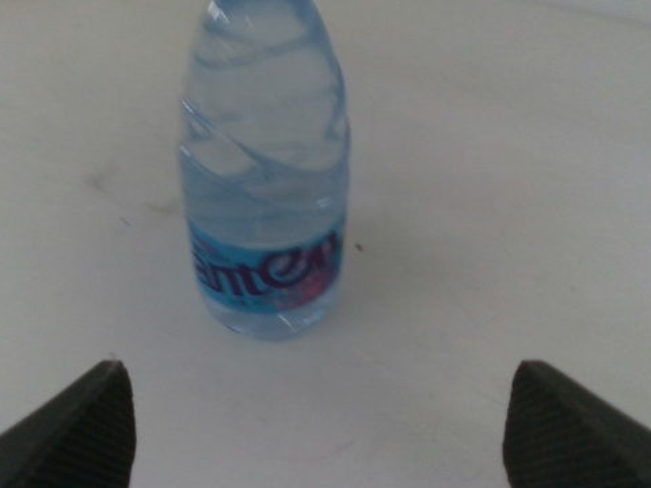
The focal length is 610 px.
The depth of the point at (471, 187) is 34.2 centimetres.
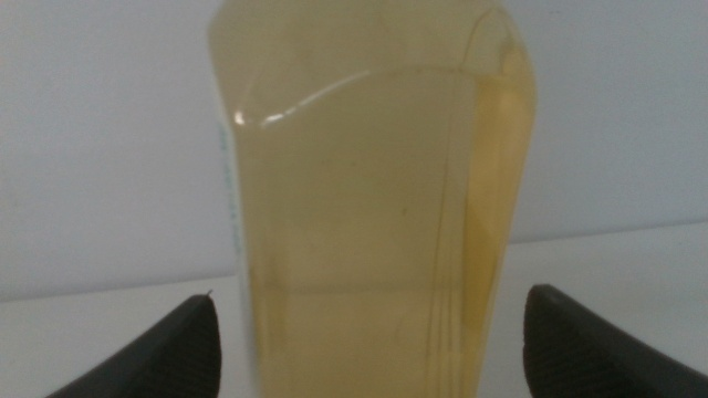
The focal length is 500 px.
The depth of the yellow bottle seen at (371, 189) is 25.0 centimetres.
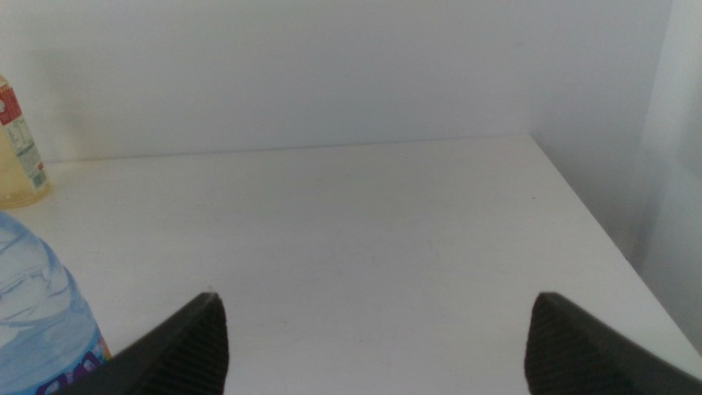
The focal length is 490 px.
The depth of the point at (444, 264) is 40.4 centimetres.
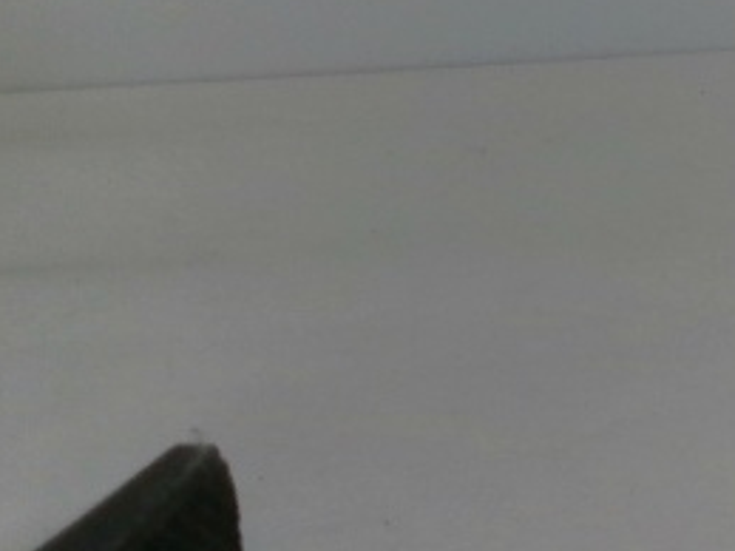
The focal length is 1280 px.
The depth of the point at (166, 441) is 40.8 centimetres.
